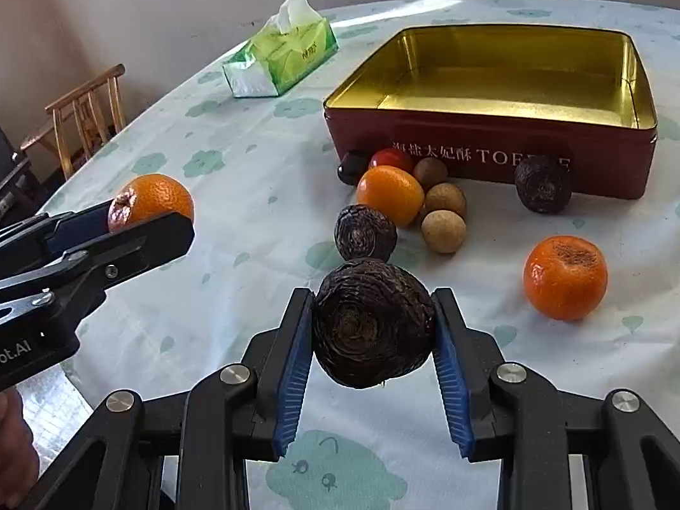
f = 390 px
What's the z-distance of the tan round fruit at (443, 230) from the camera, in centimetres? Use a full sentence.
From where the picture was taken, the tan round fruit at (443, 230) is about 21.0 centimetres away.

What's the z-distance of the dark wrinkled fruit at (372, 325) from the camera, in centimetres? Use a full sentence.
From where the picture was taken, the dark wrinkled fruit at (372, 325) is about 10.1 centimetres away.

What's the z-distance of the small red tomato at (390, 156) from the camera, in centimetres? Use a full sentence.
From where the picture was taken, the small red tomato at (390, 156) is about 25.9 centimetres away.

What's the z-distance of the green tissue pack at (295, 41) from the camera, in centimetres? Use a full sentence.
From where the picture was taken, the green tissue pack at (295, 41) is about 46.1 centimetres away.

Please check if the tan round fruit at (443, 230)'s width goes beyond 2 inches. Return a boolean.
False

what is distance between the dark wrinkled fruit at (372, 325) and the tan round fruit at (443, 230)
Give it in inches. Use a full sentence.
The distance of the dark wrinkled fruit at (372, 325) from the tan round fruit at (443, 230) is about 4.6 inches.

